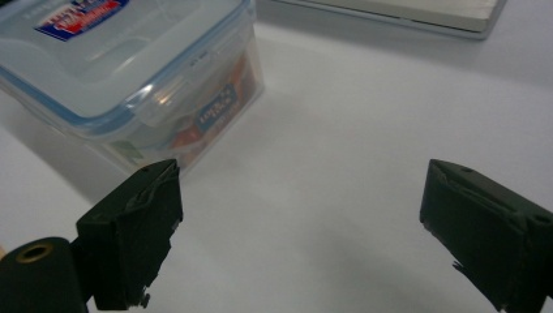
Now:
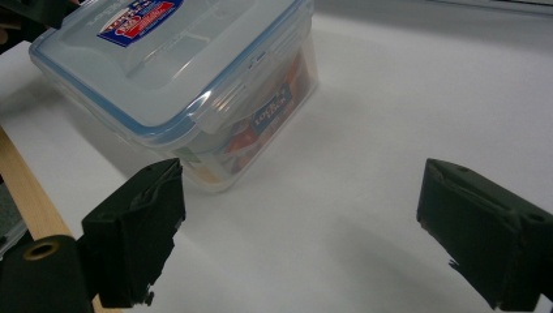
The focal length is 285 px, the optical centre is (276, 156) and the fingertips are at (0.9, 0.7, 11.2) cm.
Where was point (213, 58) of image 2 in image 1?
[158, 57]
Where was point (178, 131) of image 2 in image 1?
[116, 122]
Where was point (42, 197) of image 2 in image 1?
out of view
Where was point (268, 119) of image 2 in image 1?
[213, 118]
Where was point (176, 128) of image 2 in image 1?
[115, 119]
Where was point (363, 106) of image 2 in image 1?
[307, 109]
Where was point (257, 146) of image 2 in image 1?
[203, 144]
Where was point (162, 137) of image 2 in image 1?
[99, 128]
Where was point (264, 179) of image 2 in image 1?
[211, 176]
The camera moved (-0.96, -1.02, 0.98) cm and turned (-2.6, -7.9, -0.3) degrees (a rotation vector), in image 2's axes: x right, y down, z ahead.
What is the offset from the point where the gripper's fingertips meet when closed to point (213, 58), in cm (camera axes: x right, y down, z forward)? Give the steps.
Match in image 1: (158, 57)
Lens distortion: small, but there's too little parallax to triangulate reliably
Depth by eye ≈ 16.3 cm
Right of the camera = (x - centre x) × depth / focal length = (213 - 276) × 16.3 / 285 = -3.6 cm
Down from the camera = (y - centre y) × depth / focal length = (58 - 156) × 16.3 / 285 = -5.6 cm
Offset = (right, down, depth) - fingertips = (-3.6, -5.6, 16.3) - (0.9, 0.7, 11.2) = (-4.5, -6.3, 5.1) cm
Between the fingers? no
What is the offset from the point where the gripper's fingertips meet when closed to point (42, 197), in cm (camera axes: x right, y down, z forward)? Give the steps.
Match in image 1: out of view, so can't triangulate
Depth by eye ≈ 22.2 cm
Right of the camera ≈ -18.4 cm
Down from the camera ≈ 3.3 cm
Offset = (right, down, depth) - fingertips = (-18.4, 3.3, 22.2) - (0.9, 0.7, 11.2) = (-19.3, 2.6, 11.0) cm
Between the fingers? no
